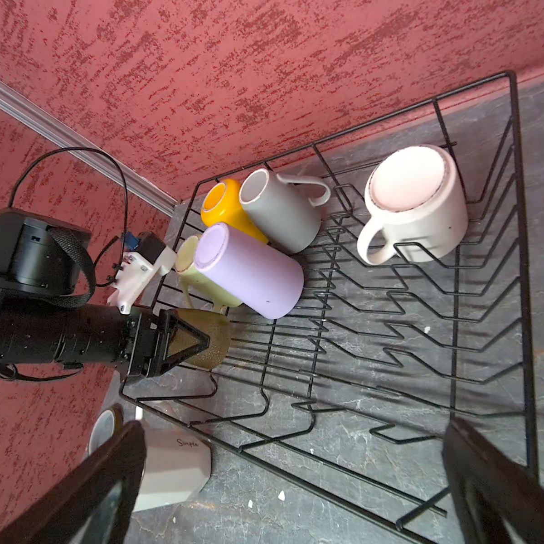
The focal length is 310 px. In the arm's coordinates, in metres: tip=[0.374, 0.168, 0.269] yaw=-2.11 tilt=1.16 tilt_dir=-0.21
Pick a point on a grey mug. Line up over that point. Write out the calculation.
Grey mug: at (281, 210)
Where the gripper would land: (463, 462)
Gap right in the picture ≈ -0.116 m
Gap up in the picture ≈ 0.259 m
Picture right, in the arm's axes = (cos(yaw), sin(yaw)) = (cos(-2.11), sin(-2.11)) = (-0.513, -0.858)
Picture up, in the arm's axes = (-sin(yaw), cos(yaw)) = (0.858, -0.513)
Move = gap right · picture right + gap up · picture up = -0.116 · (-0.513, -0.858) + 0.259 · (0.858, -0.513) = (0.282, -0.033) m
Goal = tip + move = (0.374, 0.168) + (0.282, -0.033) = (0.656, 0.135) m
Length of the move = √(0.282² + (-0.033)²) = 0.284 m
Already lined up (within 0.02 m)? 0.284 ≥ 0.02, so no
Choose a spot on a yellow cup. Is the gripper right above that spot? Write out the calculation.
Yellow cup: at (220, 208)
Where the gripper would land: (463, 462)
Gap right in the picture ≈ -0.205 m
Gap up in the picture ≈ 0.294 m
Picture right, in the arm's axes = (cos(yaw), sin(yaw)) = (cos(-2.11), sin(-2.11)) = (-0.513, -0.858)
Picture up, in the arm's axes = (-sin(yaw), cos(yaw)) = (0.858, -0.513)
Move = gap right · picture right + gap up · picture up = -0.205 · (-0.513, -0.858) + 0.294 · (0.858, -0.513) = (0.357, 0.025) m
Goal = tip + move = (0.374, 0.168) + (0.357, 0.025) = (0.731, 0.193) m
Length of the move = √(0.357² + 0.025²) = 0.358 m
Lined up (within 0.02 m)? 0.358 ≥ 0.02, so no
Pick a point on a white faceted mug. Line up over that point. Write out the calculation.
White faceted mug: at (414, 193)
Where the gripper would land: (463, 462)
Gap right in the picture ≈ 0.039 m (measured in the arm's xy plane; from this camera angle, the point appears left of the landing spot)
Gap up in the picture ≈ 0.188 m
Picture right, in the arm's axes = (cos(yaw), sin(yaw)) = (cos(-2.11), sin(-2.11)) = (-0.513, -0.858)
Picture up, in the arm's axes = (-sin(yaw), cos(yaw)) = (0.858, -0.513)
Move = gap right · picture right + gap up · picture up = 0.039 · (-0.513, -0.858) + 0.188 · (0.858, -0.513) = (0.141, -0.130) m
Goal = tip + move = (0.374, 0.168) + (0.141, -0.130) = (0.515, 0.038) m
Length of the move = √(0.141² + (-0.130)²) = 0.192 m
Already lined up (within 0.02 m)? 0.192 ≥ 0.02, so no
